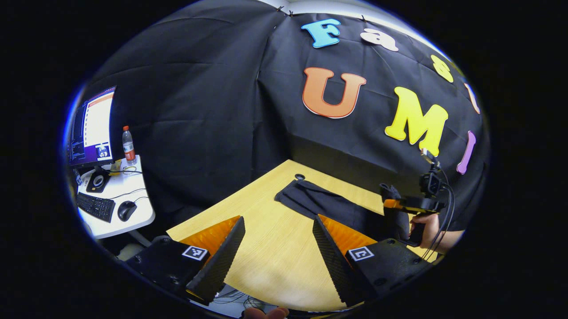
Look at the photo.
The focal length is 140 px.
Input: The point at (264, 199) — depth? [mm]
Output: ~491 mm
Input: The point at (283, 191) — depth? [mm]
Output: ~541 mm
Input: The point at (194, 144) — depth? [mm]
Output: ~623 mm
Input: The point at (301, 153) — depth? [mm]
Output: ~767 mm
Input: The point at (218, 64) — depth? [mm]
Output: ~493 mm
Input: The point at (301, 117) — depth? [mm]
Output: ~677 mm
